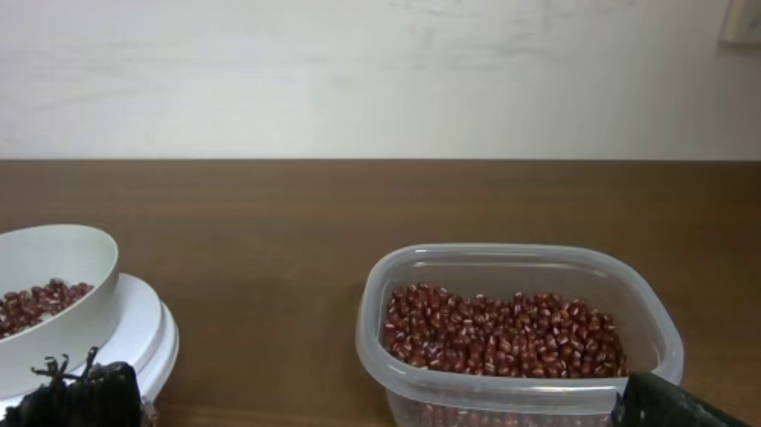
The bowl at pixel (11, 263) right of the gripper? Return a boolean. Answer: False
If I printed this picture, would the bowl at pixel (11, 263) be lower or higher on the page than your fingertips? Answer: Higher.
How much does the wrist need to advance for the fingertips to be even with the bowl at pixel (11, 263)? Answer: 207 millimetres.
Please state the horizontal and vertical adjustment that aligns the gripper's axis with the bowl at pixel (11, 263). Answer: Left 248 millimetres, then down 94 millimetres.
